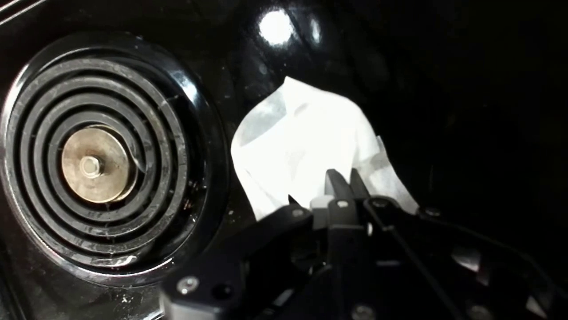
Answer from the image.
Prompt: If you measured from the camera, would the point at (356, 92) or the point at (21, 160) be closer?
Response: point at (356, 92)

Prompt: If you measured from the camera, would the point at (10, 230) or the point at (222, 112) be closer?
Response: point at (222, 112)

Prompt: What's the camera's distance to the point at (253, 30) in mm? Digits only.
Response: 209

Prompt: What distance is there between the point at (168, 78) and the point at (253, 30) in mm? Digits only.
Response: 65

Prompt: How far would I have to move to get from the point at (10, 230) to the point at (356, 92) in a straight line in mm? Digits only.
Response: 292

